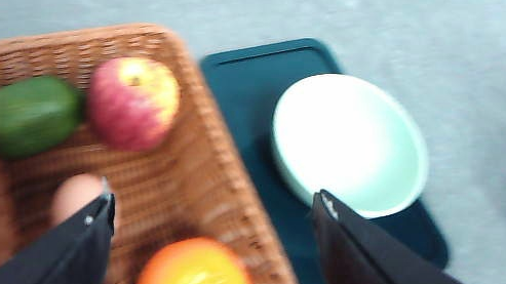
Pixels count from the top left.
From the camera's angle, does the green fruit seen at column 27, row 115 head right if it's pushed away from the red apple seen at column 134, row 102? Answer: no
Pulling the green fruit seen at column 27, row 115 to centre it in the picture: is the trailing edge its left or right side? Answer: left
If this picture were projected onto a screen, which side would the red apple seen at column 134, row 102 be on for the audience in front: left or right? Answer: left
